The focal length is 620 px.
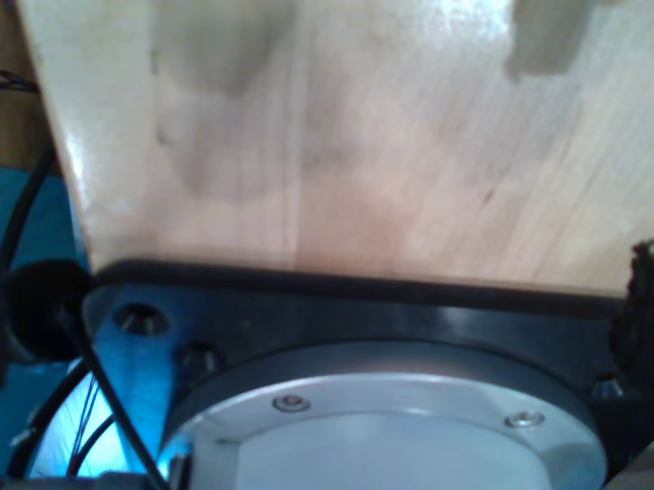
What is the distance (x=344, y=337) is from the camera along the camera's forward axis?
0.14 metres

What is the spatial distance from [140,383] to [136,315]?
0.03 m

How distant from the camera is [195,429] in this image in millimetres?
148

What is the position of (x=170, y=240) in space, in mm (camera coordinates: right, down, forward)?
(-32, -2, 128)

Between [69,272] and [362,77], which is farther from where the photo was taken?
[69,272]

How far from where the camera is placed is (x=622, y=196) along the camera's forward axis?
0.381 ft

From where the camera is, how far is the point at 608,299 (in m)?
0.14

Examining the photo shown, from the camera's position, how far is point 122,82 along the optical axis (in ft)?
0.33

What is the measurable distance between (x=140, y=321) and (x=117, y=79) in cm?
5.9

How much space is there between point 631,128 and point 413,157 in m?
0.04

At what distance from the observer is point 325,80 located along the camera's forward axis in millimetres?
100

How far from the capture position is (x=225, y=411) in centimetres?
14.3

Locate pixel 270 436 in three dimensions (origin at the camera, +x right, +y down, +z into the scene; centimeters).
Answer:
(-1.2, 4.3, 14.3)

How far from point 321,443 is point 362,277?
37 millimetres

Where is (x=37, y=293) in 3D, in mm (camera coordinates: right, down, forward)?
(-66, 10, 144)

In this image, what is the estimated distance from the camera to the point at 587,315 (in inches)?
5.33

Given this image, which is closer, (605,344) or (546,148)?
(546,148)

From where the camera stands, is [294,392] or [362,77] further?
[294,392]

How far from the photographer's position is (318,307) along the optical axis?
0.13 meters

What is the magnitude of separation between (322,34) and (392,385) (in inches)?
2.96

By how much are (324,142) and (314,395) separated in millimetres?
58
